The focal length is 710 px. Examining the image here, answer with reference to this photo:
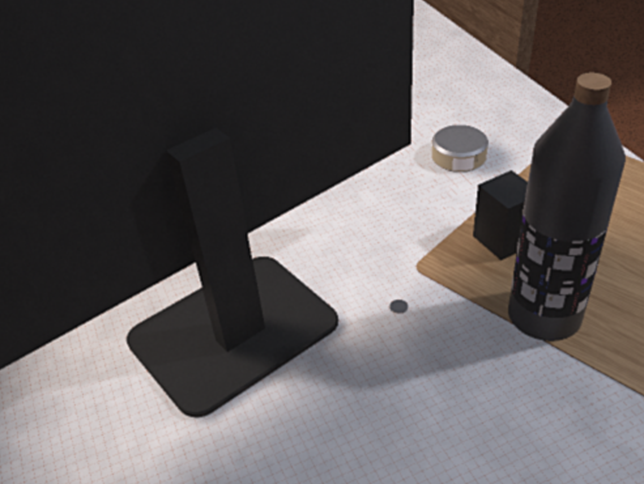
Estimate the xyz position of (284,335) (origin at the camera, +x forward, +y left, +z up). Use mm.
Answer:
(848, 45, -111)

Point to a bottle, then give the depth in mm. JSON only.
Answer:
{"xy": [566, 215], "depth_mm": 701}

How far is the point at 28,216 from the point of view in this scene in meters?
0.62

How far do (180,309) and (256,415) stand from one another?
188 mm

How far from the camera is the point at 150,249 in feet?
2.36

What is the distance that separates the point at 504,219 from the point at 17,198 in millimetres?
558

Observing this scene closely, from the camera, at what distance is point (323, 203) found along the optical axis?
104.8cm

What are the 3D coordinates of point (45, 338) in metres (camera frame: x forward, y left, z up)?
(0.691, 0.266, -0.092)

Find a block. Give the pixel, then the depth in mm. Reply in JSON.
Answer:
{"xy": [500, 213], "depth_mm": 888}

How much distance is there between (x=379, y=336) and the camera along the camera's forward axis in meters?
0.85

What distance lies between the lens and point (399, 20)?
2.576 ft

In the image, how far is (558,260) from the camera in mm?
741

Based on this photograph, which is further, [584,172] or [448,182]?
[448,182]

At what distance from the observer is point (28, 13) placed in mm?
537

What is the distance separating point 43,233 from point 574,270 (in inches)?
20.61

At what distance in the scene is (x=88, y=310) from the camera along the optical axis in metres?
0.71

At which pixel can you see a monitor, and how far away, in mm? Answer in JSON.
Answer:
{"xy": [135, 149], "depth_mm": 652}

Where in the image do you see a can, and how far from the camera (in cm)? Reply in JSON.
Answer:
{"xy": [459, 148], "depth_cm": 106.7}

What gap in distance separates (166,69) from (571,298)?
48.3 cm
